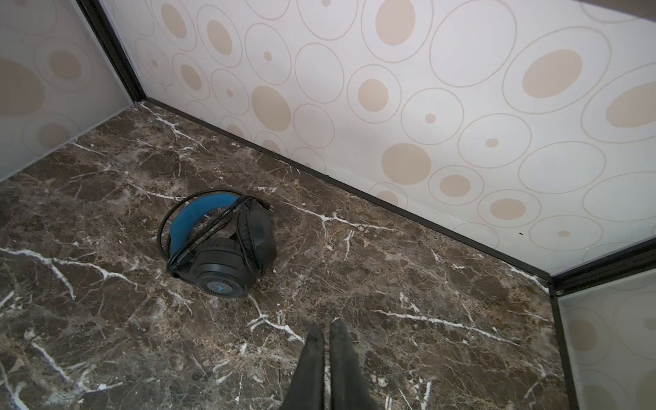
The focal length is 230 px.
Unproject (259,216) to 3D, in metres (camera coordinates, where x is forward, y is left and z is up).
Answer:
(0.381, 0.114, -0.023)

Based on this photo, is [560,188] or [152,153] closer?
[560,188]

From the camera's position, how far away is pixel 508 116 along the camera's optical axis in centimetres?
36.2

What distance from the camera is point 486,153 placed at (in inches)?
16.36

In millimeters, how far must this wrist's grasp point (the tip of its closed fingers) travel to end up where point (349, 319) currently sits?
341

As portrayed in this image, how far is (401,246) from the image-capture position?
1.633ft

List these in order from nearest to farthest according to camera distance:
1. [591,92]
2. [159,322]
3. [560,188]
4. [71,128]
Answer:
[591,92] < [159,322] < [560,188] < [71,128]

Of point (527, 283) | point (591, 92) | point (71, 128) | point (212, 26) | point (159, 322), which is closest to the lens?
point (591, 92)

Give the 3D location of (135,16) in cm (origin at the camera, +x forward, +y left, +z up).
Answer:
(51.1, 42.8, 38.8)

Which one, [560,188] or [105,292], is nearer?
[105,292]

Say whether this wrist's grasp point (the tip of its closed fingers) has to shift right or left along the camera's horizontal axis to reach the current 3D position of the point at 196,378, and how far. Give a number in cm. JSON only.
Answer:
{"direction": "left", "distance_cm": 18.8}

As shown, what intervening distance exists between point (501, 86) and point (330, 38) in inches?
10.90

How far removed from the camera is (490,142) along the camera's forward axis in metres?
0.40

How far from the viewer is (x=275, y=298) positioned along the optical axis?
1.329 feet

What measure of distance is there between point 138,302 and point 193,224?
0.14 meters

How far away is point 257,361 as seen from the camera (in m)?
0.35

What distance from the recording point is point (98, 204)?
45.7cm

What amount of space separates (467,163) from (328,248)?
1.025 feet

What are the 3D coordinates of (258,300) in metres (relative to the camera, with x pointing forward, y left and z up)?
(0.400, 0.120, -0.161)

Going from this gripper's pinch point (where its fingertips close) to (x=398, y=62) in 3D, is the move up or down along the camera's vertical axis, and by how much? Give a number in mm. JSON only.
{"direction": "up", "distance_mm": 264}

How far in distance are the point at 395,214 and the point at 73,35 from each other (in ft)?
2.73

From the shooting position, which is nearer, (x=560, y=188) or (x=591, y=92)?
(x=591, y=92)

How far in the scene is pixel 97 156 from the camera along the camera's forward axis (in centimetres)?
51.9

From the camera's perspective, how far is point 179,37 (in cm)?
50.6

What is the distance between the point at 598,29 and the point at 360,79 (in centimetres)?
29.7

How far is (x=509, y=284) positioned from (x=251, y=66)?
2.271 feet

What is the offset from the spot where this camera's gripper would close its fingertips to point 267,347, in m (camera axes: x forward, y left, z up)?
(0.269, 0.095, -0.164)
